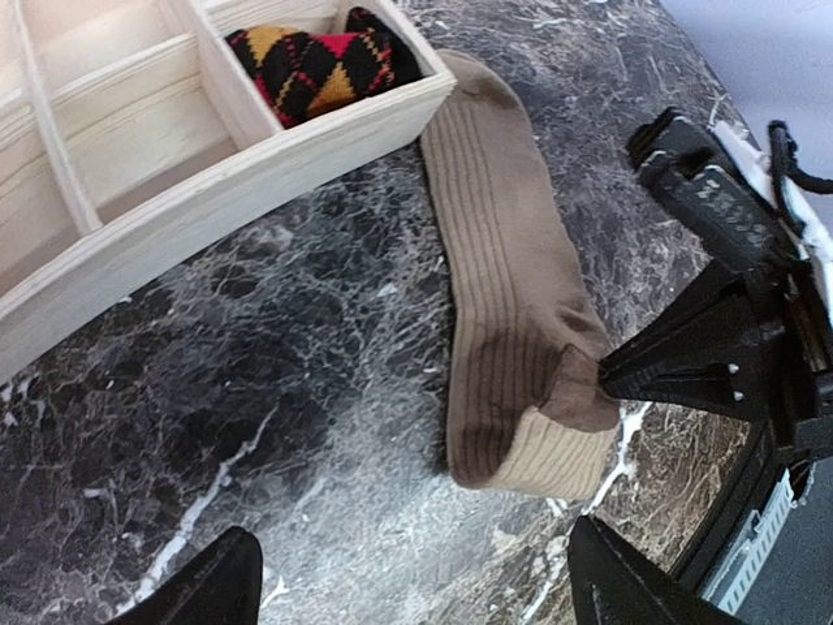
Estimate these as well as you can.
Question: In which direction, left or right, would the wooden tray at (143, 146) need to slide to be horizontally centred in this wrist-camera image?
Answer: right

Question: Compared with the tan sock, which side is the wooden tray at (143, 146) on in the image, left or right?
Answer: left

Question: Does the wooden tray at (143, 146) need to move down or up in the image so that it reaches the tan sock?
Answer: down

